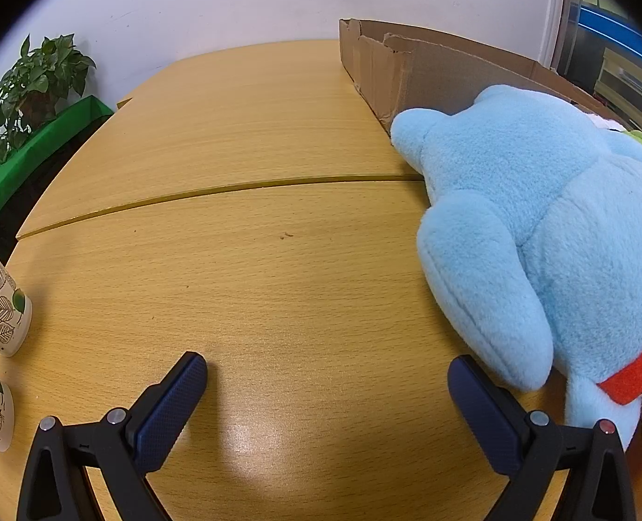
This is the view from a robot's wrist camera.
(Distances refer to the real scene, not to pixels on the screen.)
est. distance the point at x=202, y=57 to the point at x=183, y=444 - 86.0 centimetres
est. distance the point at x=441, y=52 to the point at x=245, y=473 - 25.8 centimetres
est. distance the point at x=444, y=331 to the point at x=89, y=233 - 25.2 centimetres
